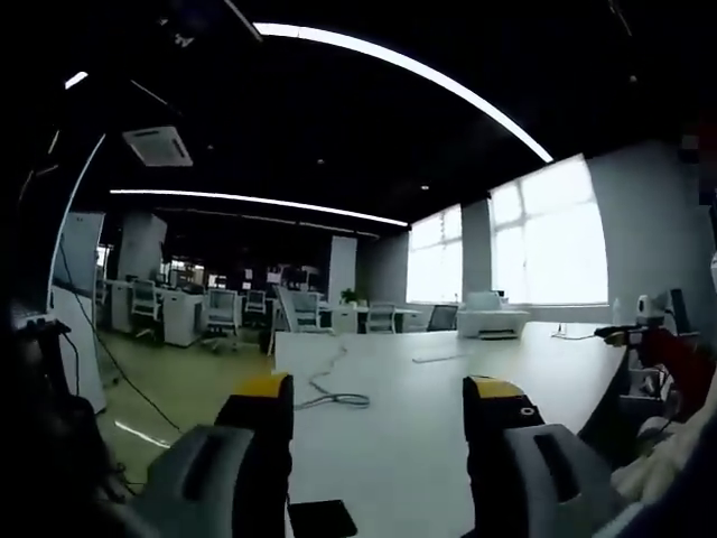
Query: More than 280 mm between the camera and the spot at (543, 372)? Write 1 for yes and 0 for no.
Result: 1
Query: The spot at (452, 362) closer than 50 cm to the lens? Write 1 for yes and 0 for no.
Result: 0
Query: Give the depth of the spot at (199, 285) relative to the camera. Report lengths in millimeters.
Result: 4062 mm.
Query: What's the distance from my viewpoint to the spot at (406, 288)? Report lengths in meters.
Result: 5.201 m.
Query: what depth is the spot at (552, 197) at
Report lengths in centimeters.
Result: 226.4 cm.
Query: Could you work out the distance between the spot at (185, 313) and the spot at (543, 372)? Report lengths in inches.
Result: 144.3 in.
